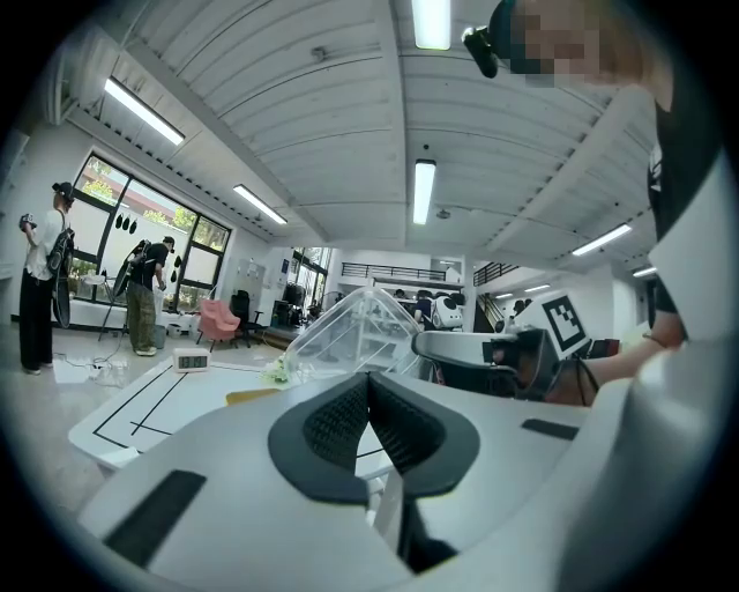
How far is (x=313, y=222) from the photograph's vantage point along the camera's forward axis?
11.281 feet

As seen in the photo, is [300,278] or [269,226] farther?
[300,278]

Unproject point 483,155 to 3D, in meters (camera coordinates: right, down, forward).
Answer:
(1.253, -1.481, 1.389)

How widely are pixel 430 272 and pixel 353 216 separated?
82.35 inches

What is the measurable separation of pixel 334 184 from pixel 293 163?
642mm

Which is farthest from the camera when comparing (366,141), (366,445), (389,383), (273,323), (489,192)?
(273,323)

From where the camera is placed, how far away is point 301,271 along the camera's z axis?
4639 millimetres

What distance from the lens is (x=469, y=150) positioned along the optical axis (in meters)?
1.392

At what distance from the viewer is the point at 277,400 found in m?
0.067

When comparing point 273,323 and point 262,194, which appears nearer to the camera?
point 262,194

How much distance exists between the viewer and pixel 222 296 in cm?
311.7

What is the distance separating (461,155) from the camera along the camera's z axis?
58.31 inches

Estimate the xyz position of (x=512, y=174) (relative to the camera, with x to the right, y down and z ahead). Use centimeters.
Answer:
(171.7, -140.5, 147.2)

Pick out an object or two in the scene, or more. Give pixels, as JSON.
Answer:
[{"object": "bag", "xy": [357, 331]}]

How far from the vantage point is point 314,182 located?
89.89 inches

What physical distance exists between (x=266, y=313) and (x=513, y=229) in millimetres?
5676

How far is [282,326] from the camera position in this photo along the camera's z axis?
437.9 centimetres

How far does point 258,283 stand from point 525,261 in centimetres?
634.6
